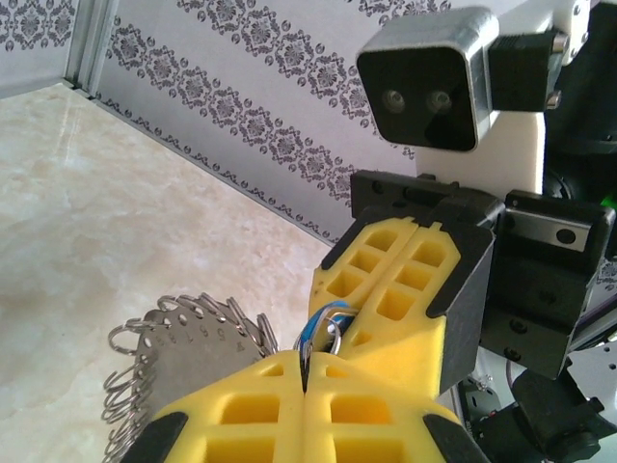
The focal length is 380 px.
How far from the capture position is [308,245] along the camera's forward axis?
0.599 meters

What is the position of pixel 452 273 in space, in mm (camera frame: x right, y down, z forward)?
(48, 12, 121)

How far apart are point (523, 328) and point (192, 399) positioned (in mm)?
137

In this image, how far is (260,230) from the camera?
562 mm

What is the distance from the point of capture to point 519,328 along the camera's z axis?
15.2cm

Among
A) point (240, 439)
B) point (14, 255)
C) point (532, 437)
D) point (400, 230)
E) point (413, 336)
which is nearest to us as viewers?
point (240, 439)

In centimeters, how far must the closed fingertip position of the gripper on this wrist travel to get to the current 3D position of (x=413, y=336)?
3.7

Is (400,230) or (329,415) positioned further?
(400,230)

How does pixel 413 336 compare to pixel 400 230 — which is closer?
pixel 413 336

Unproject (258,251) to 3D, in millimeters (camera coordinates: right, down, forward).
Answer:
(-59, 23, 524)

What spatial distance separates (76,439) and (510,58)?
1.094 ft

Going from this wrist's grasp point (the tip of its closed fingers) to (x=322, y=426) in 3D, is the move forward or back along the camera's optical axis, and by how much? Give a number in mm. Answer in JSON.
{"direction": "back", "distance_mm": 33}

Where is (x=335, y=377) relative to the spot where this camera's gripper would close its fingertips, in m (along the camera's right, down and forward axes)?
(0.006, -0.004, -0.013)

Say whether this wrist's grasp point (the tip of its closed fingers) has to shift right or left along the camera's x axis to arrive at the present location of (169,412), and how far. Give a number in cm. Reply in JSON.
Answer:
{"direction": "left", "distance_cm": 2.4}

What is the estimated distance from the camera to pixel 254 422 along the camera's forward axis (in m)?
0.074

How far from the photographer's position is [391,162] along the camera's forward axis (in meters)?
0.630

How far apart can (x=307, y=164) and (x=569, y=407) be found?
48.5 cm

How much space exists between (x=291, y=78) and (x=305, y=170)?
0.152 meters

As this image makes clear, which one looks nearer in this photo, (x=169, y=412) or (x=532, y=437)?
(x=169, y=412)

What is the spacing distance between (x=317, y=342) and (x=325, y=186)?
566mm

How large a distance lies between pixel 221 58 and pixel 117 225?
32.9 centimetres

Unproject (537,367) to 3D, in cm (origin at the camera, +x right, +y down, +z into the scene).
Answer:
(9.5, 5.3, 15.1)

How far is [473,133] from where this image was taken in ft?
0.420

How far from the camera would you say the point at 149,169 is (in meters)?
0.528

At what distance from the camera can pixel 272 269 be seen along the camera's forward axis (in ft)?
1.673

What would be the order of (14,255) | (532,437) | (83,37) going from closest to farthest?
(14,255)
(532,437)
(83,37)

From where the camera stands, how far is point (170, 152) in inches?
23.03
